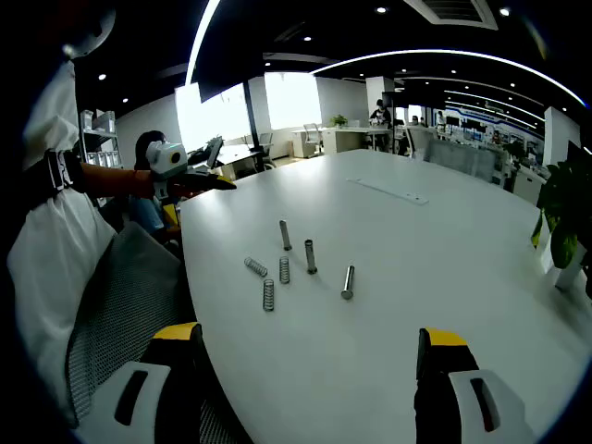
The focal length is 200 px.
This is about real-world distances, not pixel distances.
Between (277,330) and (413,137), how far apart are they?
2.15 meters

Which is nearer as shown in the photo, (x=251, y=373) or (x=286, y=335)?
(x=251, y=373)

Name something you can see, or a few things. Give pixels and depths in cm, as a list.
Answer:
- pins [310,256]: 29.3 cm

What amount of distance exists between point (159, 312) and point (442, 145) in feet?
4.37

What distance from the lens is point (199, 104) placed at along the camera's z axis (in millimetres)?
2948

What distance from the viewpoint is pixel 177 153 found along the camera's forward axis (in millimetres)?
295

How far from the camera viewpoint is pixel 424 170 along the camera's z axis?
2.464 ft

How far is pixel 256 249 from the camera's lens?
38.0 cm

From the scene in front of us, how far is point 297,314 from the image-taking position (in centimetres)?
24.7

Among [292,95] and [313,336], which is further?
[292,95]

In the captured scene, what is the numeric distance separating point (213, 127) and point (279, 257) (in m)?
4.27

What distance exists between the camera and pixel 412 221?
15.90 inches

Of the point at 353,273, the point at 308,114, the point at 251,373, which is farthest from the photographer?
the point at 308,114

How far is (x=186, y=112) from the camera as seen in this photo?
2.89m

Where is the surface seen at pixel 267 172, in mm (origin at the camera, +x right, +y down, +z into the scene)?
(-176, -307, 893)

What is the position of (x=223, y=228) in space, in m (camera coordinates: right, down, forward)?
(-0.209, -0.022, 0.476)

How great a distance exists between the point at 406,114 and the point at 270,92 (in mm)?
3527

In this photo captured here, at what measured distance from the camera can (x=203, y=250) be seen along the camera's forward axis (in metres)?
0.40
